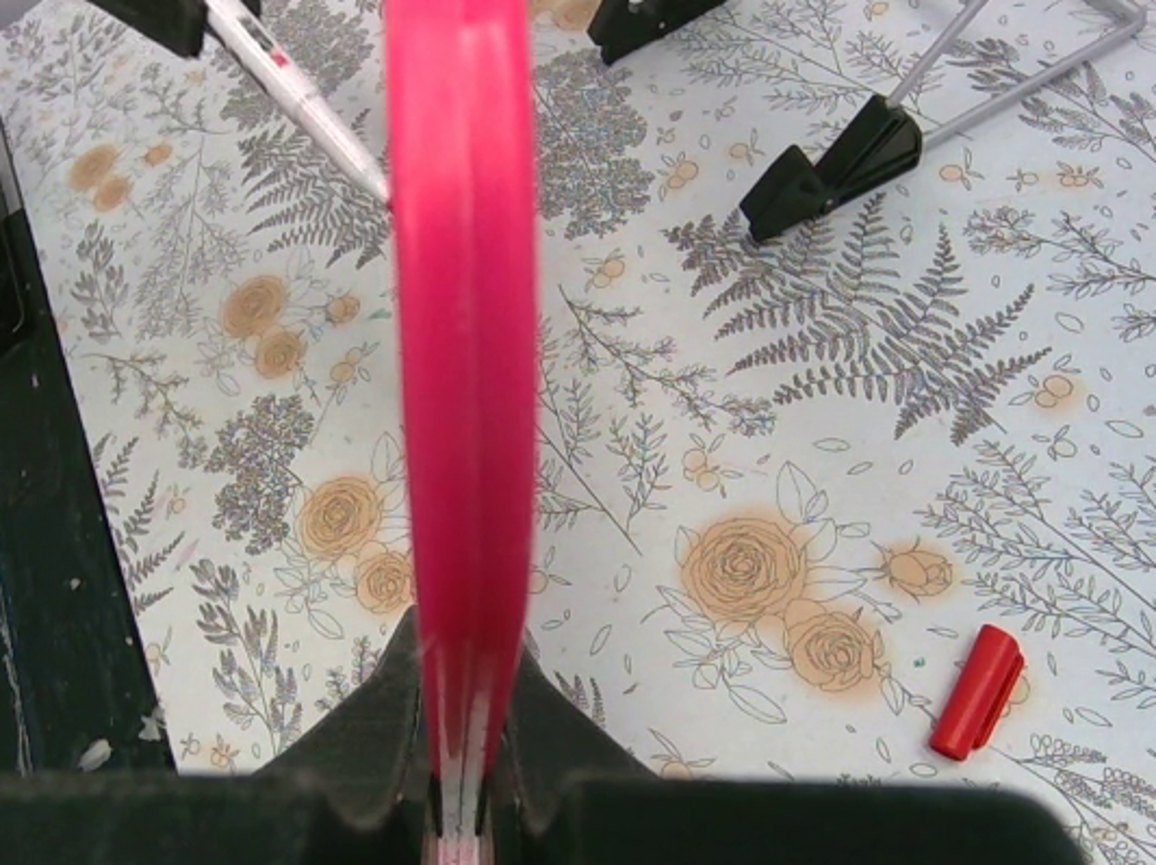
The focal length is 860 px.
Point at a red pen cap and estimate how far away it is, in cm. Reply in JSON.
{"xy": [996, 662], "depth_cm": 25.7}
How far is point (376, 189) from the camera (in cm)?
19.3
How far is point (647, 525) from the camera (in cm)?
32.3
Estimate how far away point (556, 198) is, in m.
0.407
